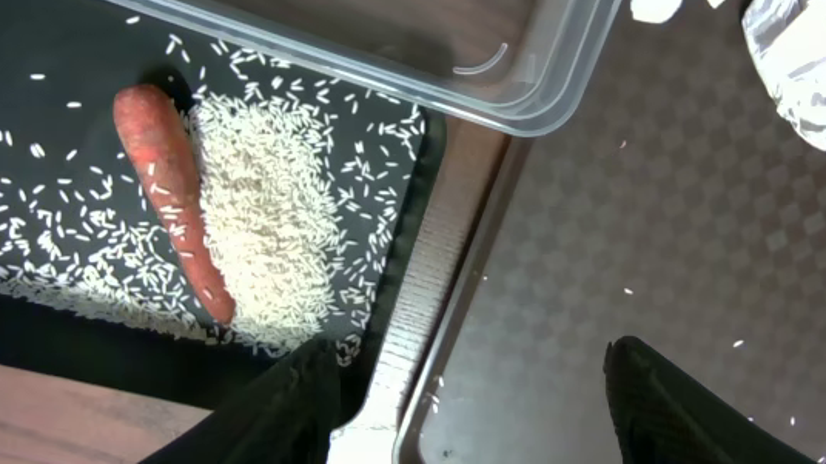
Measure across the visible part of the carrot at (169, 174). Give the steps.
Physical size ≈ 12.7 cm
Endpoints: (133, 88), (231, 318)
Apparent size = √((231 - 133)² + (318 - 88)²) = 250 px
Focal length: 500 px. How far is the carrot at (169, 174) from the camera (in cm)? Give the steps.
Distance = focal length × physical size / apparent size = 500 × 12.7 / 250 = 25.4 cm
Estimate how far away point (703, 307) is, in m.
0.303
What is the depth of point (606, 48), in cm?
26.5
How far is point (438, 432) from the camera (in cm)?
30.9
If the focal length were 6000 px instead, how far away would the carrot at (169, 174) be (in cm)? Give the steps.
Distance = focal length × physical size / apparent size = 6000 × 12.7 / 250 = 304.8 cm
